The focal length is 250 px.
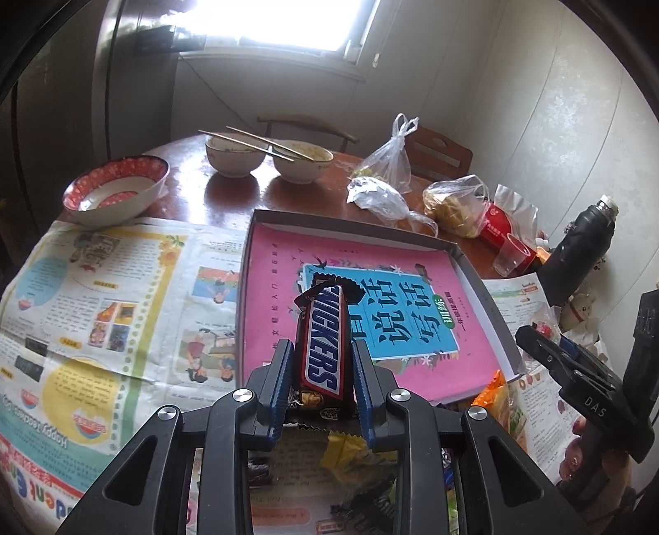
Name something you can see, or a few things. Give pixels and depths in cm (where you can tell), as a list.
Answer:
- shallow box [471,274]: 32.3 cm
- newspaper [103,296]

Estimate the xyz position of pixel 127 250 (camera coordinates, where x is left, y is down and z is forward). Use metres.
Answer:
(0.228, -0.037, 0.227)

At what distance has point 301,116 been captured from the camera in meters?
1.041

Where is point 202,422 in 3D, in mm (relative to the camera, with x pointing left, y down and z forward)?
(39, 45, 66)

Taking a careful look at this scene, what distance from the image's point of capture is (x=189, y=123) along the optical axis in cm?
93.5

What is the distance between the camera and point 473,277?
32.0 centimetres

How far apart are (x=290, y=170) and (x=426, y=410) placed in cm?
41.8

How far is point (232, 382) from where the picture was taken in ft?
0.584

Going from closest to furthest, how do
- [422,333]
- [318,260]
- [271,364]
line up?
[271,364]
[422,333]
[318,260]

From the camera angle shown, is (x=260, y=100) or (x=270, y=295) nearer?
(x=270, y=295)

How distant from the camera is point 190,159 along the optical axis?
421 mm

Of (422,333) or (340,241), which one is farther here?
(340,241)

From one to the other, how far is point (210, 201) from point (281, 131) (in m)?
0.965

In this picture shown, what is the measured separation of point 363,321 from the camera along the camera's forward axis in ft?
0.798

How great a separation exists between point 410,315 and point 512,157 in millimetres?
1121

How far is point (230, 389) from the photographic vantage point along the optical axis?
0.174m

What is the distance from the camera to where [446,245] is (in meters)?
0.355

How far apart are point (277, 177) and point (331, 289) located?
378 mm
